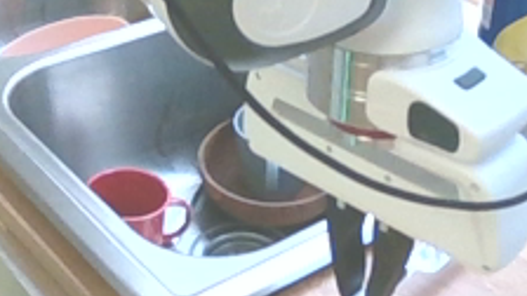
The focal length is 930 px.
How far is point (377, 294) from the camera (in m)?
0.613
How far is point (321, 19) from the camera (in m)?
0.429
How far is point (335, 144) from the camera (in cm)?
56.7
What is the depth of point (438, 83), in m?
0.478
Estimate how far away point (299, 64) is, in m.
0.563
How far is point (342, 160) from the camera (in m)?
0.569
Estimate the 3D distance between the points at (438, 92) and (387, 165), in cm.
7.7
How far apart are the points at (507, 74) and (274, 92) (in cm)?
15.5
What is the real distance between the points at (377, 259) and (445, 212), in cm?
8.7
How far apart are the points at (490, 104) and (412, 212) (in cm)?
9.3
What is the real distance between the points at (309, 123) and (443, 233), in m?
0.109
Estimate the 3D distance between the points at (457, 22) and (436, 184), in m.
0.090
